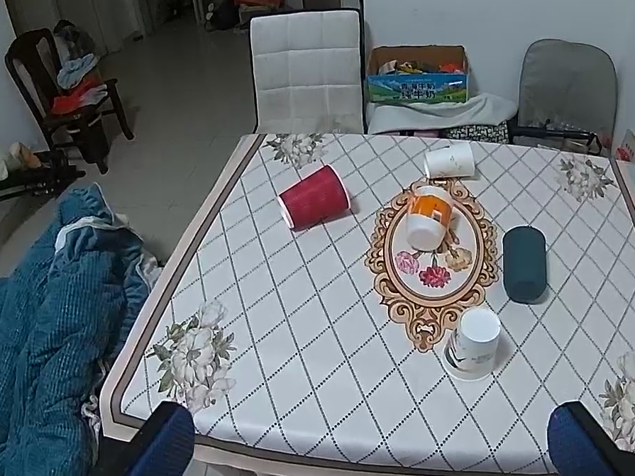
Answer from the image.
If the image were flipped so that up becomes down, which side of the red cup seen at [320, 196] would the orange-and-white cup seen at [430, 213] be on, right or left? right
If you trim the photo inward from its left edge, which gets cut off first, the orange-and-white cup seen at [430, 213] or the red cup seen at [320, 196]? the red cup
